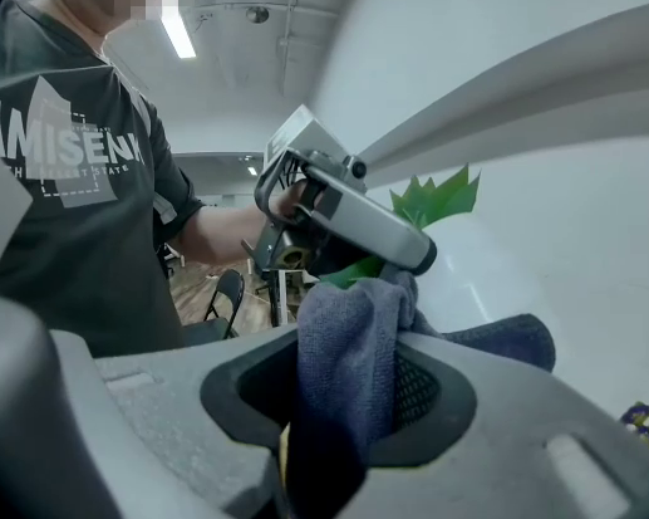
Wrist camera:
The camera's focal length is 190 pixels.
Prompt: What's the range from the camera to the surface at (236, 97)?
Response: 235.3 centimetres or so.

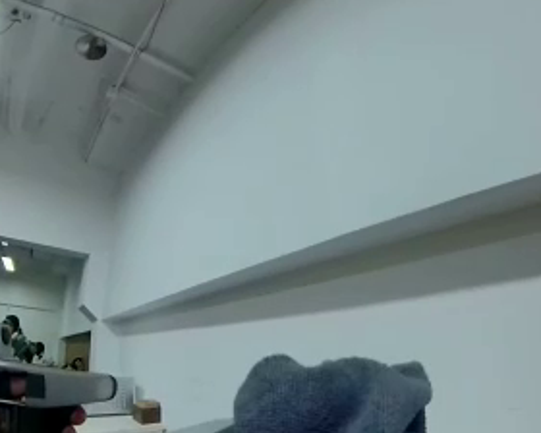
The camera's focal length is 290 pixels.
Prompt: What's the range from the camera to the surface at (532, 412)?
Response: 36.7 centimetres or so.

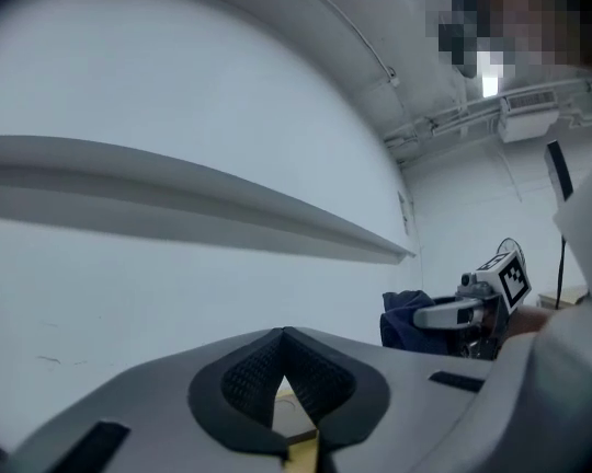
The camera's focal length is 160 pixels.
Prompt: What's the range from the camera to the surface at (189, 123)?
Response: 31.4 centimetres or so.

